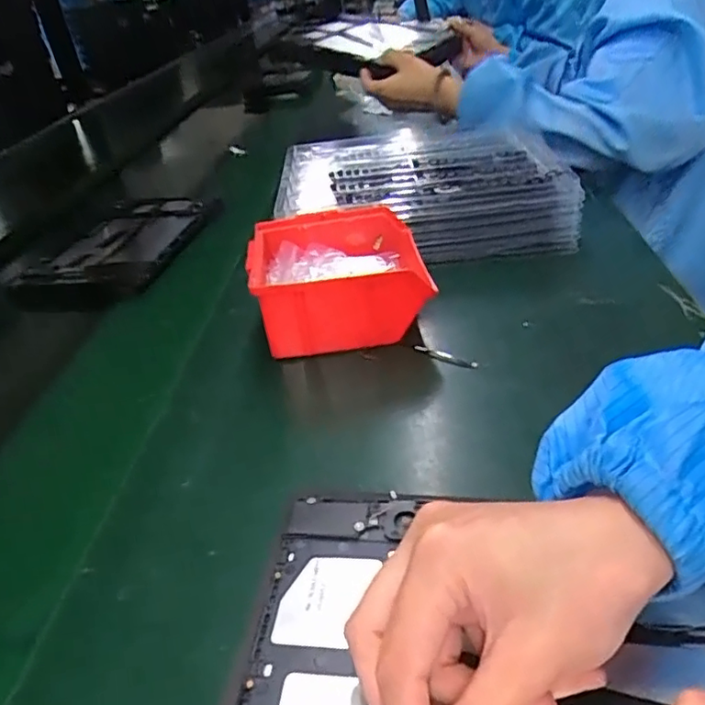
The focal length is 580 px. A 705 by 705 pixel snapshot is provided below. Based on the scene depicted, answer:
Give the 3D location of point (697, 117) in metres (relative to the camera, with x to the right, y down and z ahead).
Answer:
(0.399, -0.272, 0.677)

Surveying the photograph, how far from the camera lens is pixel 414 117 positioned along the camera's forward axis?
0.745 meters

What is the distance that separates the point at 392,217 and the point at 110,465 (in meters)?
0.303

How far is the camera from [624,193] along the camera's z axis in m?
0.774

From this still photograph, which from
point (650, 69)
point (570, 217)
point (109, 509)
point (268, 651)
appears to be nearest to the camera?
point (268, 651)

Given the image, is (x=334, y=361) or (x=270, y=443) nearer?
(x=270, y=443)

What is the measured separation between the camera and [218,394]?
42.8 centimetres

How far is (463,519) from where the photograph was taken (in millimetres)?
201

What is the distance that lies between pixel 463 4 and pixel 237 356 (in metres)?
1.700

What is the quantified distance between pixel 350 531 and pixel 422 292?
20.1cm

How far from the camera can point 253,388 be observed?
1.408 feet

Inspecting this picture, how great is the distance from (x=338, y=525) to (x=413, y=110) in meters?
0.614

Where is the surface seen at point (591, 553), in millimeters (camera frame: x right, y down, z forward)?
(78, 66, 191)

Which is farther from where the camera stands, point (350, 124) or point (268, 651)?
point (350, 124)

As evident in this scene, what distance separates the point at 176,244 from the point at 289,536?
444mm

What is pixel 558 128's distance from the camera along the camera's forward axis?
656 millimetres

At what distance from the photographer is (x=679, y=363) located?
25.6 cm

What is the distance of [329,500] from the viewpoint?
296 millimetres

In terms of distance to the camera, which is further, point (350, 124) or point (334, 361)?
point (350, 124)

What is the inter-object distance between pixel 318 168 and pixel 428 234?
0.187 m

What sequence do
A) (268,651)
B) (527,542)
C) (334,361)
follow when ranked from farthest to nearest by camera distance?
1. (334,361)
2. (268,651)
3. (527,542)

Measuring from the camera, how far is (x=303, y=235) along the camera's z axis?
1.671 ft

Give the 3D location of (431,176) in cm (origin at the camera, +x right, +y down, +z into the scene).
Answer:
(7.8, -17.2, 57.2)
